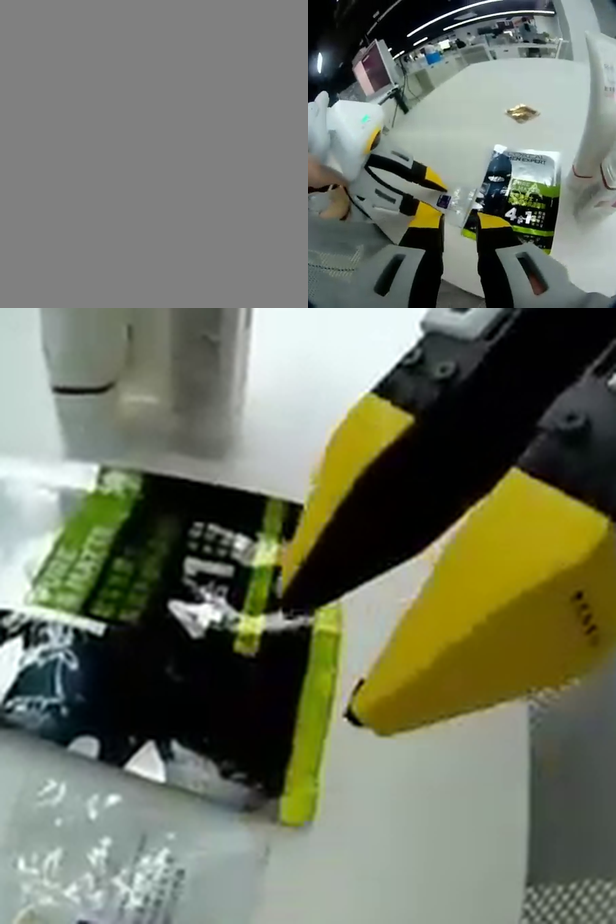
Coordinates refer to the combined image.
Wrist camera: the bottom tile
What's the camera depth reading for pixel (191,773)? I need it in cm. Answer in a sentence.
From the lens, pixel (191,773) is about 14.1 cm away.
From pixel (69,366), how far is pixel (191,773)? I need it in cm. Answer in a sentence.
Pixel (69,366) and pixel (191,773) sit about 15.0 cm from each other.
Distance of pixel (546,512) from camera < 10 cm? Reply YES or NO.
YES
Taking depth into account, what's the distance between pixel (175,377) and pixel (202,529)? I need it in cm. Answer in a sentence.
Between pixel (175,377) and pixel (202,529), the distance is 6.1 cm.
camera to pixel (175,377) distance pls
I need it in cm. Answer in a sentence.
Relative to the camera, pixel (175,377) sits at a depth of 20.1 cm.
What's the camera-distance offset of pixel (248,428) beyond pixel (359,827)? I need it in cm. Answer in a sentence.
In this image, pixel (248,428) is behind pixel (359,827) by roughly 10.6 cm.
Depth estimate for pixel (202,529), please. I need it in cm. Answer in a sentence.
From the viewpoint of this photo, pixel (202,529) is 19.7 cm away.
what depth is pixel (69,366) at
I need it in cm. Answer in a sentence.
From the lens, pixel (69,366) is about 18.4 cm away.
